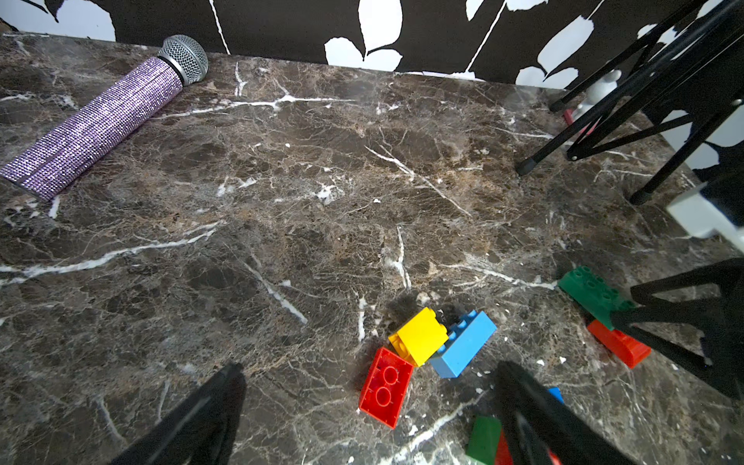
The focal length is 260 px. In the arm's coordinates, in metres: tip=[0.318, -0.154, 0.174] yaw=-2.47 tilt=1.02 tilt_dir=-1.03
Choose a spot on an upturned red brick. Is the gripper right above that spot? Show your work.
Upturned red brick: pixel (386, 386)
Going straight down, the gripper lands at: (329, 385)
Error right in the picture ≈ 0.047 m
Error up in the picture ≈ -0.002 m
Picture right, in the arm's axes = (cos(yaw), sin(yaw)) = (cos(-2.47), sin(-2.47)) = (-0.783, -0.622)
Picture up, in the arm's axes = (-sin(yaw), cos(yaw)) = (0.622, -0.783)
Move = error right × picture right + error up × picture up = 0.047 × (-0.783, -0.622) + (-0.002) × (0.622, -0.783) = (-0.038, -0.028) m
Target = tip + move = (0.318, -0.154) + (-0.038, -0.028) = (0.280, -0.182) m
Distance to move = √((-0.038)² + (-0.028)²) = 0.047 m
Lined up (within 0.02 m)? 0.047 ≥ 0.02, so no
